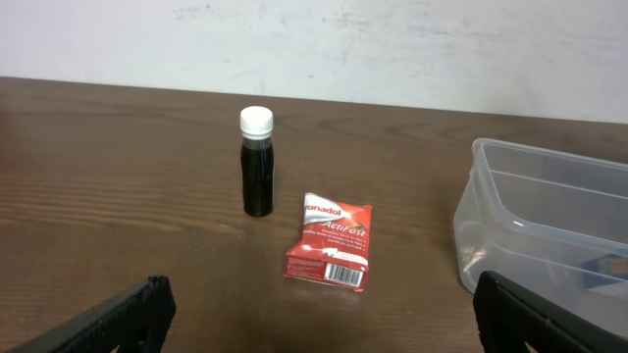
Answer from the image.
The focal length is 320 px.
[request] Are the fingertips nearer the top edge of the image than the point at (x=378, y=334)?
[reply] Yes.
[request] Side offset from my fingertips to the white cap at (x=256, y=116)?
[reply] My estimate is 5.3 centimeters left.
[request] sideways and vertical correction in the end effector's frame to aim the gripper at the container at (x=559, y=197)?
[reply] Go 27.6 centimeters right and 10.5 centimeters down.
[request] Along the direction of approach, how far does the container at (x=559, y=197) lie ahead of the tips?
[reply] Close to 24.0 centimeters.
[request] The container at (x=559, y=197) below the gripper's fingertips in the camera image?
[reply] No.
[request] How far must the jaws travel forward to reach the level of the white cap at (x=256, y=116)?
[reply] Approximately 21.3 centimeters.
